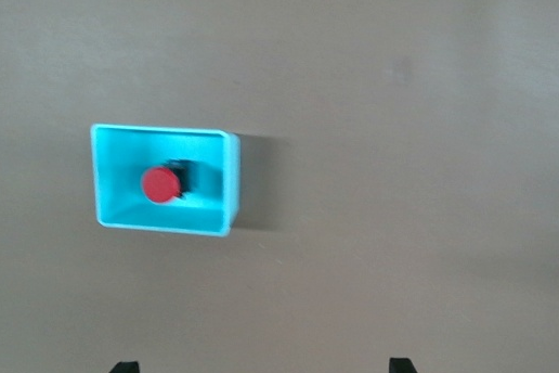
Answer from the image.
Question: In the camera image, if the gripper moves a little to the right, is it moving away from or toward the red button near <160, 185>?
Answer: Away from.

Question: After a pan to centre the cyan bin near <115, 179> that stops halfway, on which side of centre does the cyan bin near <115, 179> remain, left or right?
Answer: Left.

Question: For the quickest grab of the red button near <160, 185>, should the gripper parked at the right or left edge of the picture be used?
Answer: Left.

